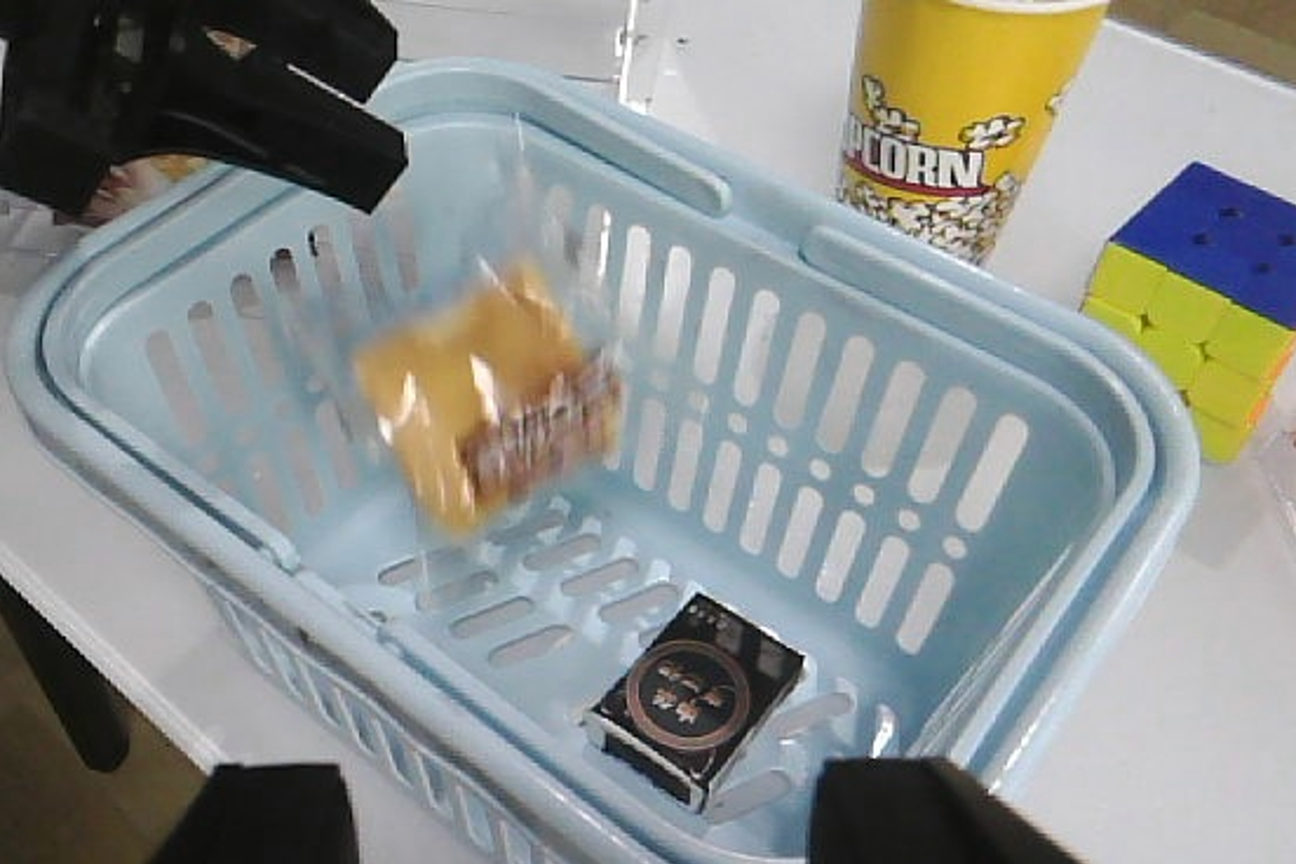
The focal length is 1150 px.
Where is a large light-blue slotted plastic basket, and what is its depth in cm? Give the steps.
Pixel: (895, 456)
Edges: (353, 746), (803, 192)
Size in the image = √((803 − 353)² + (746 − 192)²) = 714 px
True size ≈ 26.0 cm
Depth = focal length × true size ÷ size in the image = 1150 × 26.0 ÷ 714 = 41.9 cm
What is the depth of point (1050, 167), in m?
0.717
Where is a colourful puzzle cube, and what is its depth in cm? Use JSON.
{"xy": [1203, 280], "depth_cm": 51.1}
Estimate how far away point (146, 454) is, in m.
0.320
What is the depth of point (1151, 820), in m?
0.455
